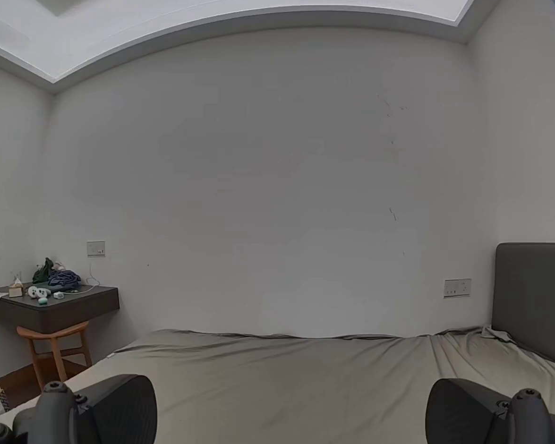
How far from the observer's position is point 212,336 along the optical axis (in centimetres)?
132.3

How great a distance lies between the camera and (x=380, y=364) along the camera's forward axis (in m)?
0.935

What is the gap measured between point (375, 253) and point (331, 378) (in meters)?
0.675

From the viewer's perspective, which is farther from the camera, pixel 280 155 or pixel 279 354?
pixel 280 155

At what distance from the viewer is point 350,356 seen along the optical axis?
3.409ft

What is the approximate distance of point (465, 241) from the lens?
1.225 meters

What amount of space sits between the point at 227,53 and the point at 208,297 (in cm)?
147.3

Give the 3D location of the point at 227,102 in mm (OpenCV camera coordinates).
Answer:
(-291, -695, 1451)

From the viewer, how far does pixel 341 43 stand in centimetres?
138.8

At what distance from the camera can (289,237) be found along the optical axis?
4.445 feet

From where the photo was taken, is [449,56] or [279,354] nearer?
[279,354]

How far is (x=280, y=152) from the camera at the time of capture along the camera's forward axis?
1.390 m

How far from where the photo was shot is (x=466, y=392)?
6.0cm

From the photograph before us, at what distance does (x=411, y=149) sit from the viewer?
1.299 meters

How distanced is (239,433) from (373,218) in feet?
3.670

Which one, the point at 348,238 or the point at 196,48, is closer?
the point at 348,238

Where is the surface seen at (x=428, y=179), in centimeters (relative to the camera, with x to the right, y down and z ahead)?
(79.7, -24.7, 127.7)

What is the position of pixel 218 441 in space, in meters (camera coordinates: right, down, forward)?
(-0.162, 0.551, 0.517)

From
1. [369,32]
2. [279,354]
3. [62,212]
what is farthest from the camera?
[62,212]

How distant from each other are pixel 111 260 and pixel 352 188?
58.79 inches

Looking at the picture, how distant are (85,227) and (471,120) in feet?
8.296

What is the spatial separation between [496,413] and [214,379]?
3.332ft

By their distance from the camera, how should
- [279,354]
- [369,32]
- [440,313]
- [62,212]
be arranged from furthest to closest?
[62,212]
[369,32]
[440,313]
[279,354]
